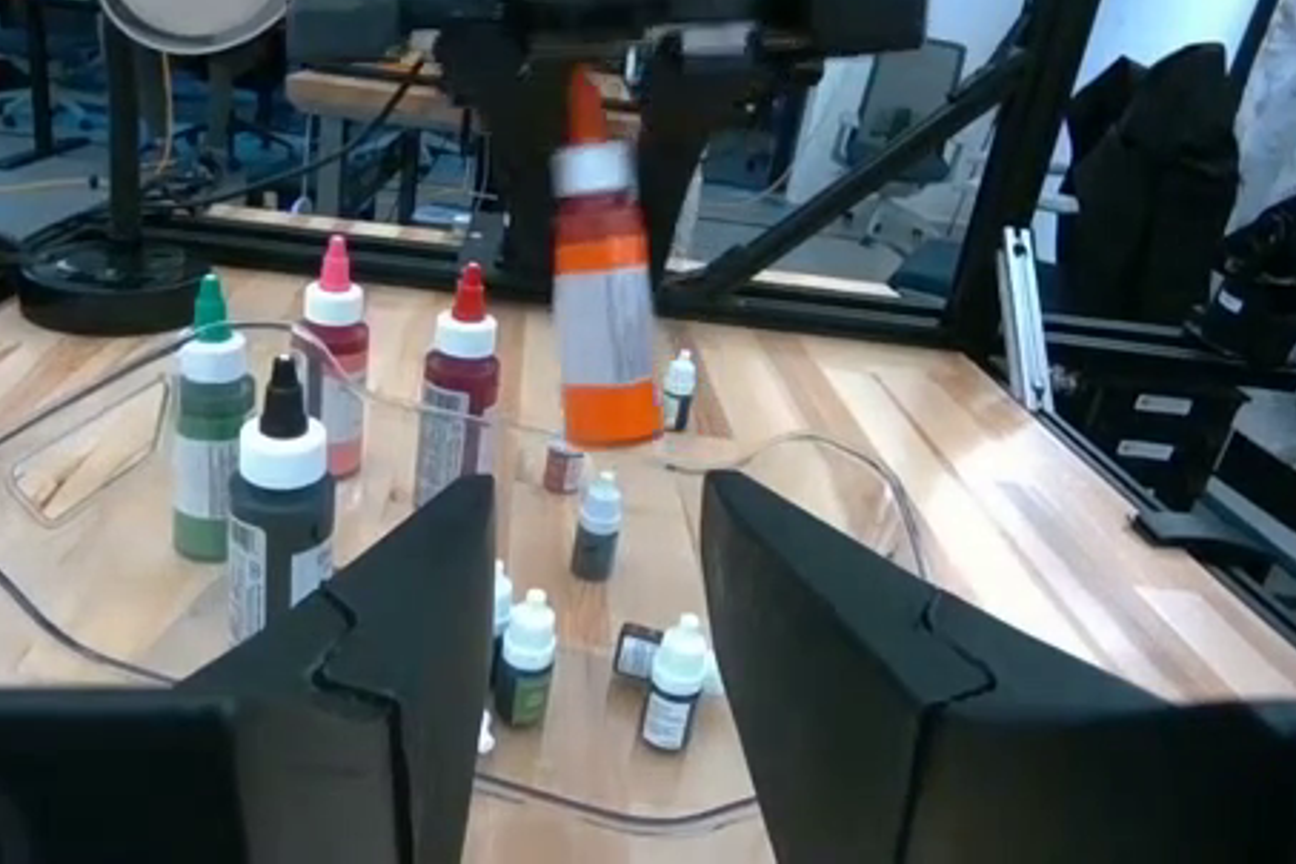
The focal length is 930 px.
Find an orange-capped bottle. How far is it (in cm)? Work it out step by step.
Position in the image: (602, 293)
Edge pixels: (555, 260), (646, 252)
Span in pixels = √((646 − 555)² + (260 − 252)²) = 91 px
True span ≈ 2.8 cm
Distance from the camera = focal length × true span ÷ span in pixels = 930 × 2.8 ÷ 91 = 28.6 cm
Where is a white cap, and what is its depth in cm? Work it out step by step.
Position in the image: (530, 639)
Edge pixels: (529, 593), (529, 670)
Span in pixels = 670 − 593 = 77 px
True span ≈ 2.6 cm
Distance from the camera = focal length × true span ÷ span in pixels = 930 × 2.6 ÷ 77 = 31.4 cm
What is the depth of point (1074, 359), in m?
0.787
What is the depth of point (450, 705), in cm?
7.6
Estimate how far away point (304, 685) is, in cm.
6.0
